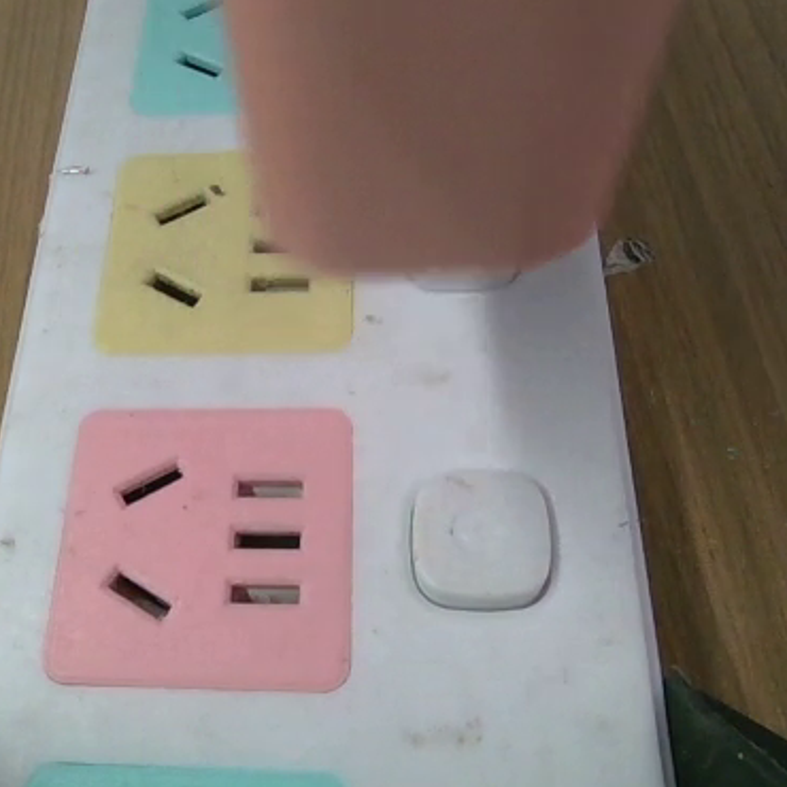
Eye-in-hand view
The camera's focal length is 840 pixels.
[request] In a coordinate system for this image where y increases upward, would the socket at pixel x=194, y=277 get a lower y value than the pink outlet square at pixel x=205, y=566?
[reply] no
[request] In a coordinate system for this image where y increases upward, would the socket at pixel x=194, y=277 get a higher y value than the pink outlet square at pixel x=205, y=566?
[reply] yes
